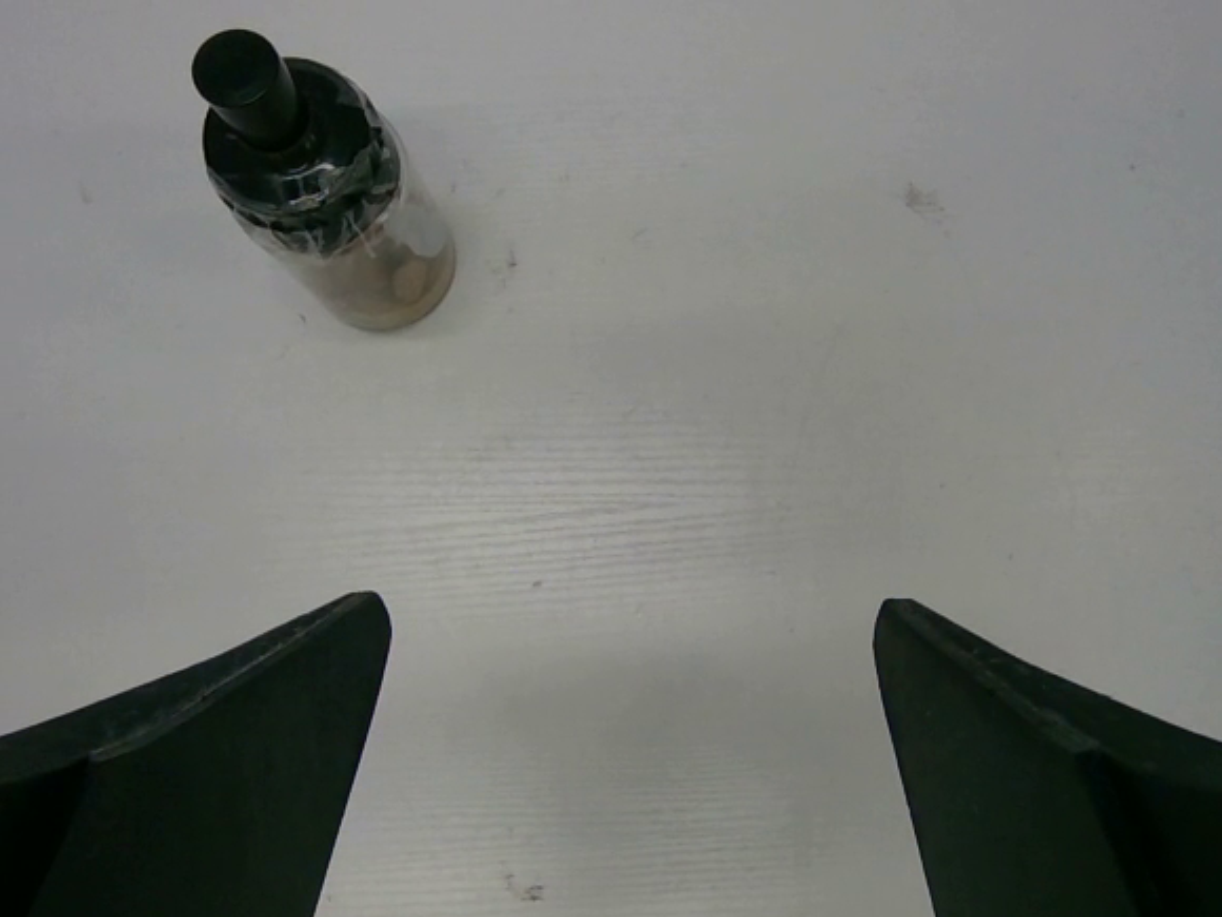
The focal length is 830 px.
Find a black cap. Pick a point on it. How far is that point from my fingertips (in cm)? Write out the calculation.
Where the fingertips would meet: at (631, 613), depth ≈ 14.9 cm
Black cap: at (249, 85), depth ≈ 22.8 cm
Forward = object depth - fingertip depth = 22.8 - 14.9 = 7.9 cm
Right of the fingertips ≈ -11.0 cm
Down from the fingertips ≈ -13.9 cm
Straight-line distance = √(forward² + right² + down²) = √(7.9² + (-11.0)² + (-13.9)²) = 19.4 cm
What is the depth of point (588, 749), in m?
0.35
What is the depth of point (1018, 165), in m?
0.39
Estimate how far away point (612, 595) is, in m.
0.36
